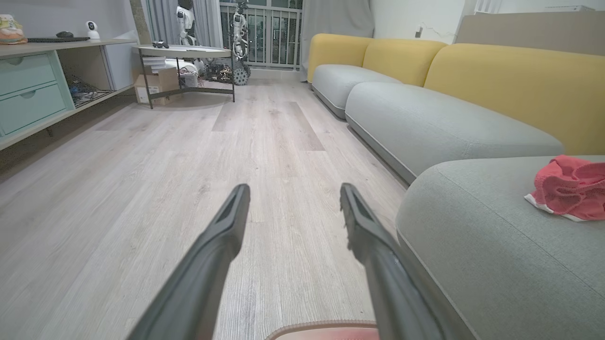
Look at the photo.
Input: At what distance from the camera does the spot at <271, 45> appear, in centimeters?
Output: The camera is 348.4 centimeters from the spot at <271, 45>.
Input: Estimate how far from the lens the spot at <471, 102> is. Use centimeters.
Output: About 136.6 centimeters from the camera.
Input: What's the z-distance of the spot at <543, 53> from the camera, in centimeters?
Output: About 104.1 centimeters.
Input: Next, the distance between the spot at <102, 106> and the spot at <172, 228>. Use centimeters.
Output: Straight line: 177.2 centimeters.
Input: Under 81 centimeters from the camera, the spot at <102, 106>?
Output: Nope
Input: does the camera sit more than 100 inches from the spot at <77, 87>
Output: Nope
